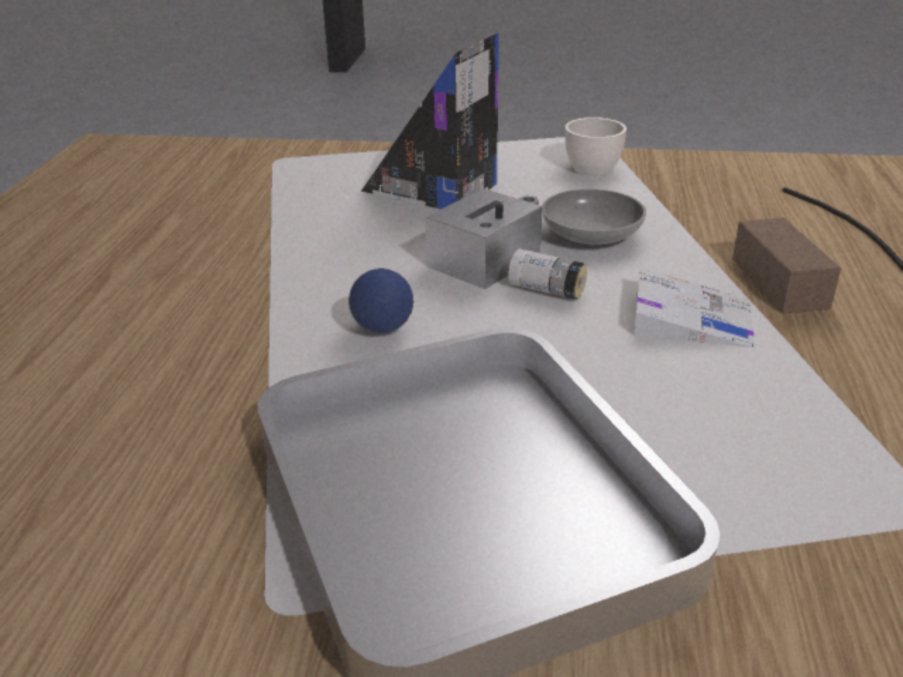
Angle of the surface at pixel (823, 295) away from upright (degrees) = 0
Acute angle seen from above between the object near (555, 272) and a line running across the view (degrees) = 28
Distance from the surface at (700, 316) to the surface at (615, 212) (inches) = 6.6
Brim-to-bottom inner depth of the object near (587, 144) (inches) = 1.4
